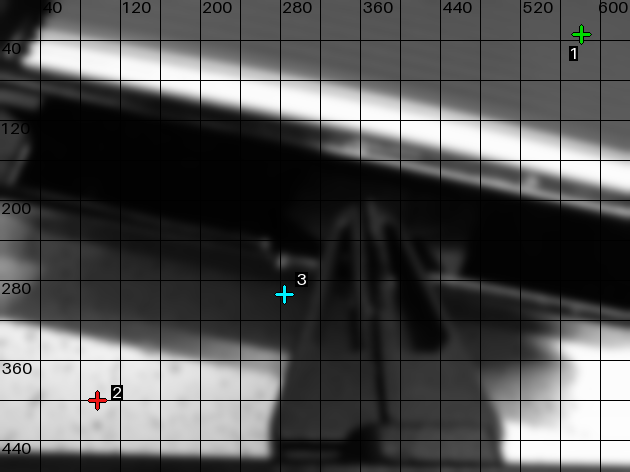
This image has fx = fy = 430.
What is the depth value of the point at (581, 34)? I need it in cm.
Around 13.1 cm.
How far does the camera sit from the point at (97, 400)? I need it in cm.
About 15.6 cm from the camera.
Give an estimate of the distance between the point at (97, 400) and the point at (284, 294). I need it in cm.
Looks like 7.8 cm.
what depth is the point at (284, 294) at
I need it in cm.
17.2 cm or so.
